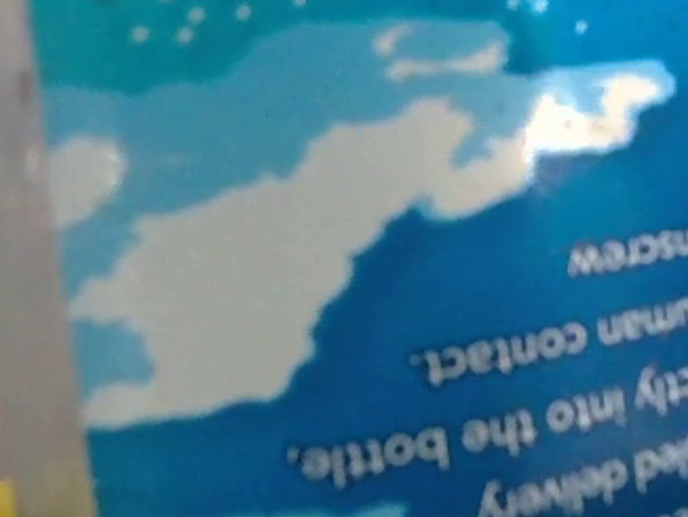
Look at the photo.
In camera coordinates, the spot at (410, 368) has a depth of 5 cm.
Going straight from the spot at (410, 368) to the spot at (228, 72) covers 2 cm.
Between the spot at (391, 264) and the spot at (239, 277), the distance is 1 cm.
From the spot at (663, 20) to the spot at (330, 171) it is 2 cm.
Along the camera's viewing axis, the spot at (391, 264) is 5 cm out.
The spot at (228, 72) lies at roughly 5 cm from the camera.
